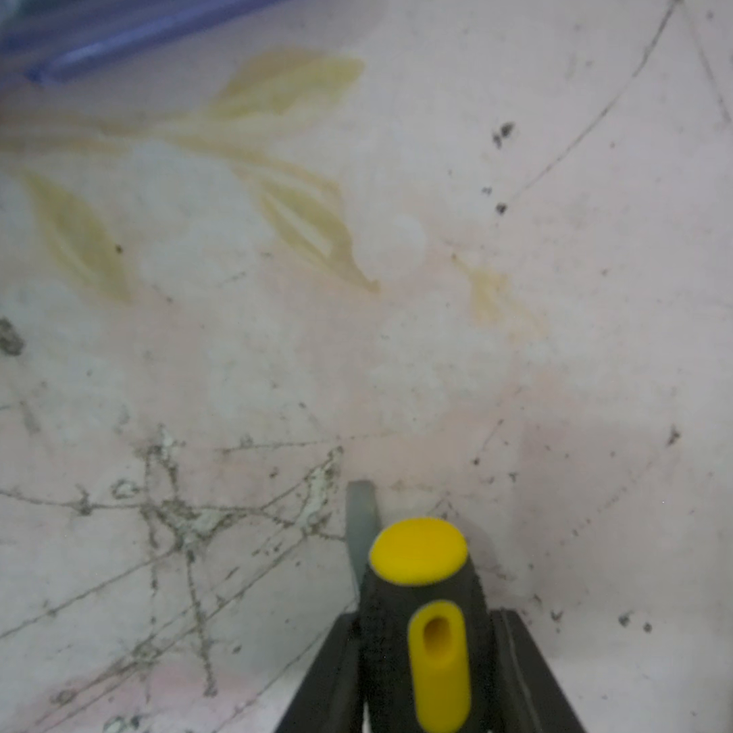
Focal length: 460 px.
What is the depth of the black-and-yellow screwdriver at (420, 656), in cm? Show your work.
Real span ≈ 2.3 cm
Edge pixels: (362, 656), (492, 656)
Span in the image = 492 - 362 = 130 px
Depth = focal length × real span / span in the image = 460 × 2.3 / 130 = 8.1 cm
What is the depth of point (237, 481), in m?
0.096
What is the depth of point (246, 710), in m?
0.103
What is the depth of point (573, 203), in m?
0.096
